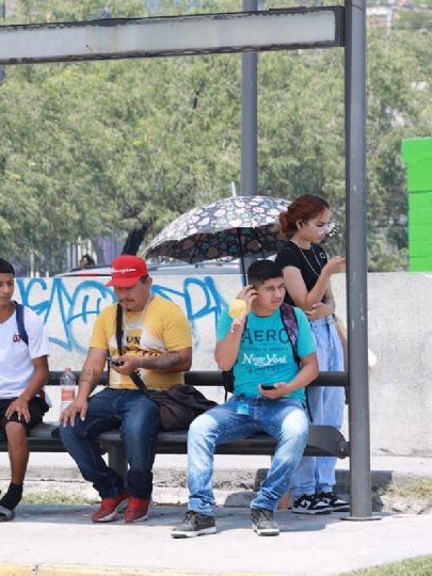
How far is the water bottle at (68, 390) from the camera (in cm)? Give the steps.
Opposite edges: (66, 367), (66, 408)
True size: about 22.5 cm
Apparent size = 408 - 367 = 41 px
Focal length: about 3510 px
Distance from the camera = focal length * true size / apparent size = 3510 * 22.5 / 41 = 1926.2 cm
